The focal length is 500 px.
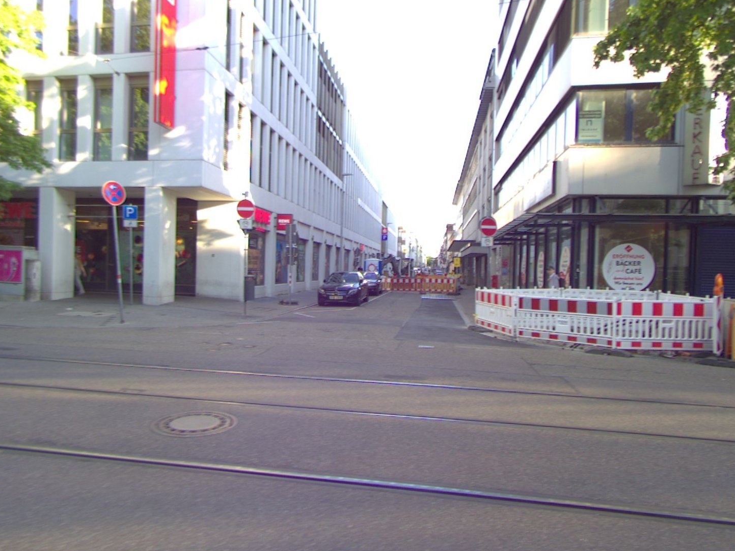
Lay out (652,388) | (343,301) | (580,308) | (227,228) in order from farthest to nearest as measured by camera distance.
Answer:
1. (343,301)
2. (227,228)
3. (580,308)
4. (652,388)

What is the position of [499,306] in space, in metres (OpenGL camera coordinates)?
(3.18, -0.72, -12.28)

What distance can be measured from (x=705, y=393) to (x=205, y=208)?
17238 mm

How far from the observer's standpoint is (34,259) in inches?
648

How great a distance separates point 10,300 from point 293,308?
9357 mm

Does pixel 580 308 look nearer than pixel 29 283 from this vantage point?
Yes

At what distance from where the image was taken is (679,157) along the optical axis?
14.3 metres

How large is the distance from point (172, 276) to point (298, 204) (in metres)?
10.1

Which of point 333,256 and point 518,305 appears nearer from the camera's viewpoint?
point 518,305

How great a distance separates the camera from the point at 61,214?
17277mm

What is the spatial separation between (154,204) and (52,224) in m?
3.97

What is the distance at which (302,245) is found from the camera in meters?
30.8

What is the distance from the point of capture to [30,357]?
7535 millimetres

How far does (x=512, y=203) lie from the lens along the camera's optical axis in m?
24.2

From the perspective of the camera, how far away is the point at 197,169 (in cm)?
1598

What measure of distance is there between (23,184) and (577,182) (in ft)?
59.8

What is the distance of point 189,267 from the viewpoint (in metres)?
20.1

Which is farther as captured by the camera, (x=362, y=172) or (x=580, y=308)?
(x=362, y=172)

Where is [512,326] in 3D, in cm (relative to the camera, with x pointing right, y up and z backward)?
(398, -136, -1406)

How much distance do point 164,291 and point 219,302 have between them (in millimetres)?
2086

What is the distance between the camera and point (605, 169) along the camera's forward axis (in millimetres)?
14770

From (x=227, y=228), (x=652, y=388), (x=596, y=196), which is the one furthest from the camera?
(x=227, y=228)

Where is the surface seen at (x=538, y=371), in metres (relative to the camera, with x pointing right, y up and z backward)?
(2.71, -1.47, -8.16)
